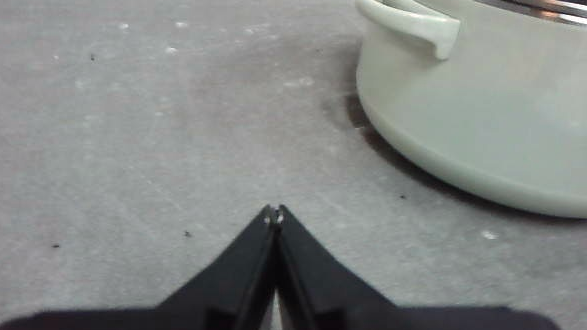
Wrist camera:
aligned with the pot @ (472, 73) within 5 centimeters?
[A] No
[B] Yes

[A] No

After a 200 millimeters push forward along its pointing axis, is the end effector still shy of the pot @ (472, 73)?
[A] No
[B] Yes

[A] No

